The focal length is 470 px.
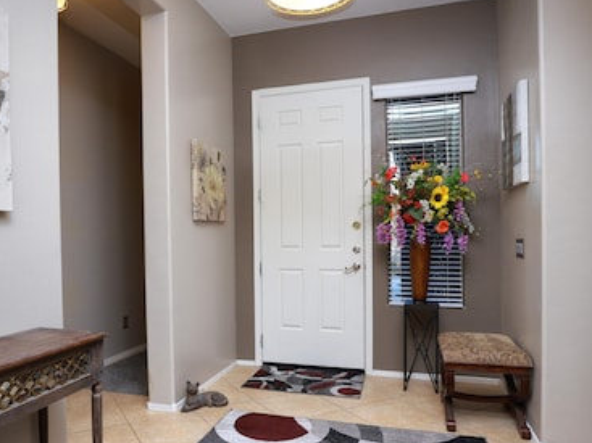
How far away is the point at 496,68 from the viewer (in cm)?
381

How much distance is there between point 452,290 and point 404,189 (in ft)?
2.96

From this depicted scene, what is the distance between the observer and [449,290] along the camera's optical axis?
3846 millimetres

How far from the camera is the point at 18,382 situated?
4.49 ft

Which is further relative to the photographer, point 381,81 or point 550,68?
point 381,81

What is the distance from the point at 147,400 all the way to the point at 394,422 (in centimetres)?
165

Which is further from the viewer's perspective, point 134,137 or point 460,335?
point 134,137

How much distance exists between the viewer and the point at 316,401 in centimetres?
323

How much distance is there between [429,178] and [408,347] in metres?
1.35

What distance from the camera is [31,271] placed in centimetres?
182

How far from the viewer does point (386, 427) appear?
281 centimetres

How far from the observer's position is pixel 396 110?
3.97 m

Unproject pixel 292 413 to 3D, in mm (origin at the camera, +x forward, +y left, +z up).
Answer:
(3011, 30, -1250)

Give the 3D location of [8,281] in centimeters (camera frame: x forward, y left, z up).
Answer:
(170, 112, -23)

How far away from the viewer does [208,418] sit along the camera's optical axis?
2881mm

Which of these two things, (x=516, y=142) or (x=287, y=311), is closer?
(x=516, y=142)

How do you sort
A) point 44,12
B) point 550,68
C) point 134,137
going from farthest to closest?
1. point 134,137
2. point 550,68
3. point 44,12

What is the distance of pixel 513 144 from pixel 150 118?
90.8 inches

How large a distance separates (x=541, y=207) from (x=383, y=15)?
7.20 feet

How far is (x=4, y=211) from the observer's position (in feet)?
5.58

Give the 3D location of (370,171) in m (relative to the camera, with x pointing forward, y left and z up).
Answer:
(3.95, -0.58, 0.40)

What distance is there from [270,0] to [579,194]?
5.93 ft

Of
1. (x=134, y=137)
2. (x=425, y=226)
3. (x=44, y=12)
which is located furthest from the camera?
(x=134, y=137)
